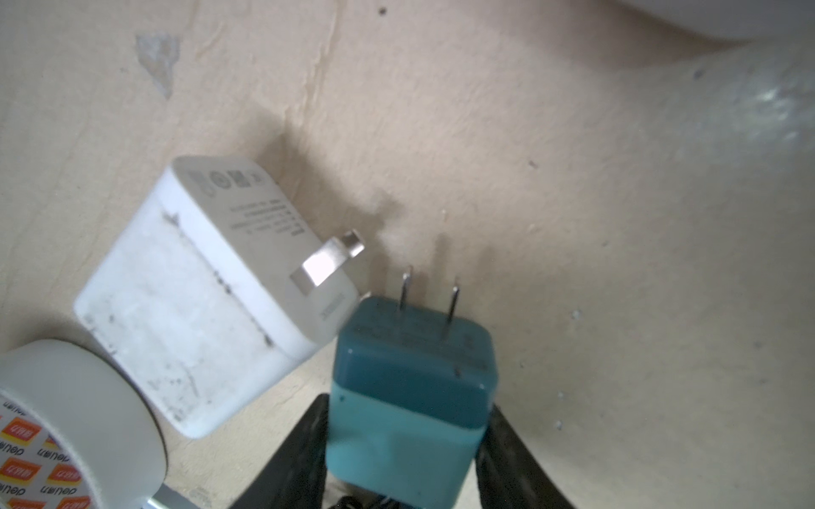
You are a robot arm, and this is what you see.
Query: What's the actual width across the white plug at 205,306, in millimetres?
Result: about 52 millimetres
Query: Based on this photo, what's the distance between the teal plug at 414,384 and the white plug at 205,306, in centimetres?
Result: about 5.3 centimetres
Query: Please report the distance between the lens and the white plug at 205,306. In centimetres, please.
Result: about 6.8 centimetres
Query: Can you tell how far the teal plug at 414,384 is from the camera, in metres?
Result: about 0.069 metres
